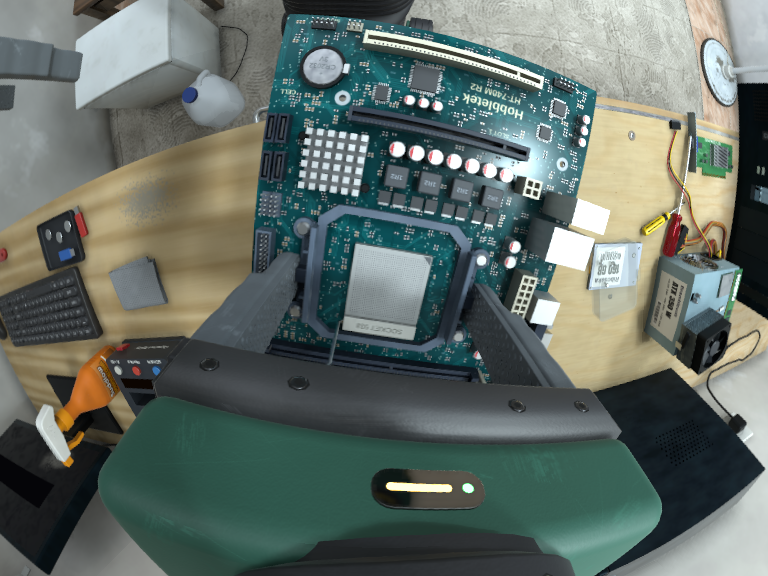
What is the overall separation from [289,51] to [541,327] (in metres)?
0.211

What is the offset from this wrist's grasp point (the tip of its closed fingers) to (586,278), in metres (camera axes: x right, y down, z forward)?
(0.295, -0.014, 0.234)

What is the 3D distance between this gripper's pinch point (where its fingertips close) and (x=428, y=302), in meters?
0.027

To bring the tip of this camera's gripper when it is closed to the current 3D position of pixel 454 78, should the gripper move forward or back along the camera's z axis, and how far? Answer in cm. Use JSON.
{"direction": "back", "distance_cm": 4.3}

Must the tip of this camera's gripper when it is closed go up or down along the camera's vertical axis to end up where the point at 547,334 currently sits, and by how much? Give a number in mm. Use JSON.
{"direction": "down", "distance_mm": 29}

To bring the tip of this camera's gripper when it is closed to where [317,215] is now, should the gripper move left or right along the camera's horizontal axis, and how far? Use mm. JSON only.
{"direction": "left", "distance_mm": 36}

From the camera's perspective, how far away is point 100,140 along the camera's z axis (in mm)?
914

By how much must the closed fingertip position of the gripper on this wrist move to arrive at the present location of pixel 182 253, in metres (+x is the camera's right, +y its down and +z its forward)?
(-0.279, -0.048, 0.212)

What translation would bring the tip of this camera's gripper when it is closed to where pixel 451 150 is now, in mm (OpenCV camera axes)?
(34, -71, -28)

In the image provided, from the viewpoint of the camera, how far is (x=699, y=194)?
36.4 cm

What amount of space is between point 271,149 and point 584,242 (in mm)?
170

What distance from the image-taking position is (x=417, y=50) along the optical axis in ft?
0.422

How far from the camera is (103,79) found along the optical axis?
22.91 inches

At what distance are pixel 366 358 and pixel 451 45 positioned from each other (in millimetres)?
184

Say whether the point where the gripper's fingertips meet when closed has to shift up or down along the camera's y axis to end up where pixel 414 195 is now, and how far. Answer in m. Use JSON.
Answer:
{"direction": "up", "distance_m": 0.048}

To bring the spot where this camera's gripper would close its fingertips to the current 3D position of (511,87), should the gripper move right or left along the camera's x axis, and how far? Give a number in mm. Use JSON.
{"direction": "right", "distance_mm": 67}

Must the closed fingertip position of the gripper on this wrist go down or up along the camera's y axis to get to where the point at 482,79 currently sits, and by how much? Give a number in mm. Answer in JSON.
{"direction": "up", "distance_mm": 108}

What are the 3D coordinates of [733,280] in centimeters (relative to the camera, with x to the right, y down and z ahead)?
(58.3, -1.3, 32.9)

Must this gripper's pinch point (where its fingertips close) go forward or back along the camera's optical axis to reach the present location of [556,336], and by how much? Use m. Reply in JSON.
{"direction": "forward", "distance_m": 0.270}

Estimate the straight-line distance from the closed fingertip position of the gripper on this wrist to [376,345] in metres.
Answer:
0.038
